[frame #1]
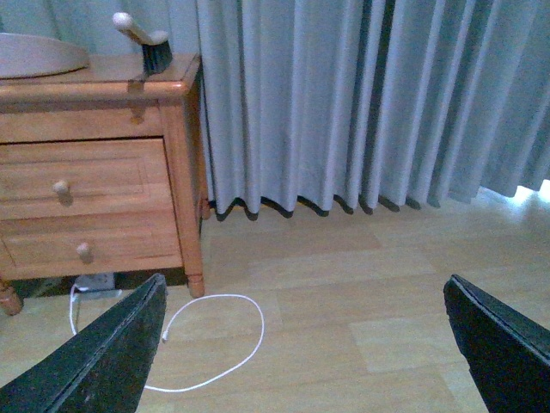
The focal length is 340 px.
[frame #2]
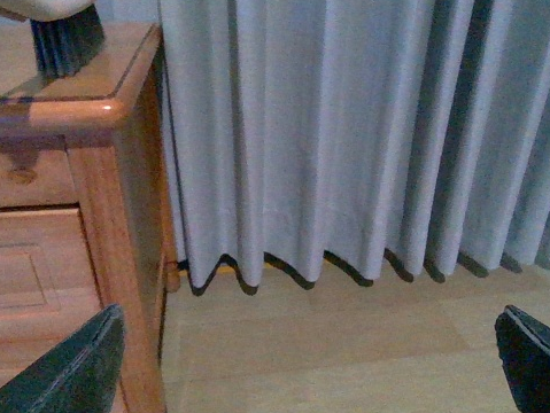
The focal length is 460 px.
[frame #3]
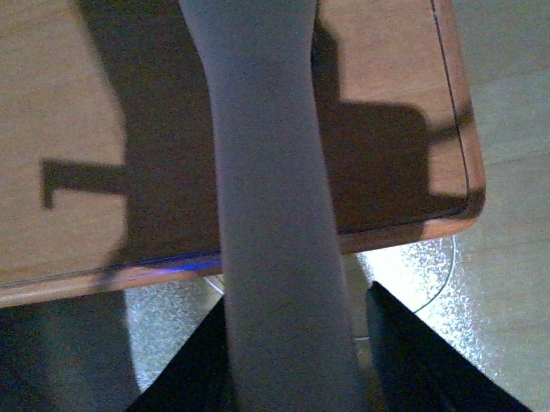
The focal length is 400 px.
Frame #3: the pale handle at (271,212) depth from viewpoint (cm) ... 8
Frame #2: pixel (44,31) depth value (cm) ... 44
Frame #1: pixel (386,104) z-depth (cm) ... 94
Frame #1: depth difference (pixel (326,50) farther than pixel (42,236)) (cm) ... 21
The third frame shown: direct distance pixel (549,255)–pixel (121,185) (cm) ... 66
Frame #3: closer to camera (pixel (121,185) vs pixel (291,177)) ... pixel (291,177)
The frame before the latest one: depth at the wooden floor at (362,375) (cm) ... 78
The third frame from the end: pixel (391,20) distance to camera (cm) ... 86
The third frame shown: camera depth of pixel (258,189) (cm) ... 8
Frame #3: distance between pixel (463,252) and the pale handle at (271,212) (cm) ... 62
